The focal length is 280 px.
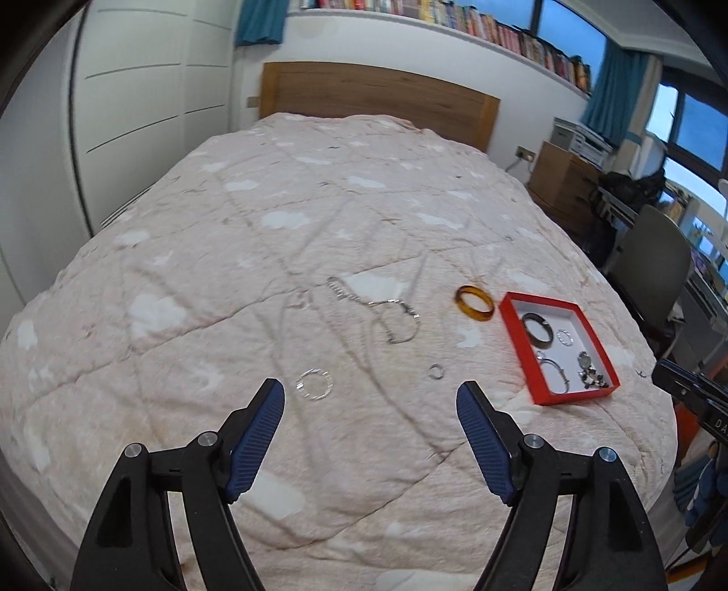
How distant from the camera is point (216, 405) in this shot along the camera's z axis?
0.27 metres

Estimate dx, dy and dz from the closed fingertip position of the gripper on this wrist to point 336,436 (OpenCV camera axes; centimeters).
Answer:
(-3.6, 10.0, 14.7)

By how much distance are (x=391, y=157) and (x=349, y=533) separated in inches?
47.86

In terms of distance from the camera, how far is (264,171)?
0.75m

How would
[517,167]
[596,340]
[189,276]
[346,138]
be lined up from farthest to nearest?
1. [517,167]
2. [346,138]
3. [596,340]
4. [189,276]

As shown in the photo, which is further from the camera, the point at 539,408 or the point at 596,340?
the point at 596,340

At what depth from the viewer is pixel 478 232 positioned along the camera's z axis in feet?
2.27

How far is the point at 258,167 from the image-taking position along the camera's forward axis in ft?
2.54

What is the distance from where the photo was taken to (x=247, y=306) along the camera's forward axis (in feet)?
1.19

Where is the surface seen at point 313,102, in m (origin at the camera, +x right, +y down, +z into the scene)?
(-0.364, -1.322, 1.410)

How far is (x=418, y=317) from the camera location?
1.336 ft

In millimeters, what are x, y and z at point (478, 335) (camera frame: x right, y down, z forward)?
(164, 39, 405)

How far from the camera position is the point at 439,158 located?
1146 mm

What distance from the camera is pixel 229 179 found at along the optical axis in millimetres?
692

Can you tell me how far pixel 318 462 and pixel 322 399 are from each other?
7.5 cm

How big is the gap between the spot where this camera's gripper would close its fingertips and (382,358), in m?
0.22

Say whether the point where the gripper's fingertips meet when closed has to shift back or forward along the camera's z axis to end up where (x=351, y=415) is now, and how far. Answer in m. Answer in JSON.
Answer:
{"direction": "forward", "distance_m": 0.166}

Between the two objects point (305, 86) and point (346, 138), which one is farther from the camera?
point (305, 86)

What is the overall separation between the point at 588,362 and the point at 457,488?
351 millimetres

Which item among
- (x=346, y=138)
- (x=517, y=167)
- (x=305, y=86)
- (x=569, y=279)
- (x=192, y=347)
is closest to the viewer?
(x=192, y=347)

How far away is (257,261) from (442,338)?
1.045 ft

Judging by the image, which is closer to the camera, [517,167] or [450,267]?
[450,267]

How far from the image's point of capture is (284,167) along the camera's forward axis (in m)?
0.79

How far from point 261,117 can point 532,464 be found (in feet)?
6.83

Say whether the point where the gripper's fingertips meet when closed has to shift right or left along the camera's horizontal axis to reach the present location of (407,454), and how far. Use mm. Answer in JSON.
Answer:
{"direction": "right", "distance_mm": 40}

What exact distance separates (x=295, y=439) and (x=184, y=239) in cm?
43.7

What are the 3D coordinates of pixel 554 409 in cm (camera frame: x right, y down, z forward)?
(26.4, 14.3, 32.2)
